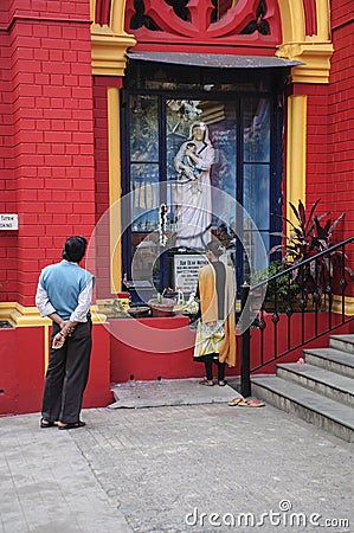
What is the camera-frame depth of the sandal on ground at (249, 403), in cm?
812.5
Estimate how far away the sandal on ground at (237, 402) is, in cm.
815.6
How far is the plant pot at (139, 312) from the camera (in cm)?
899.2
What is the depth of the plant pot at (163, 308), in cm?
896.1
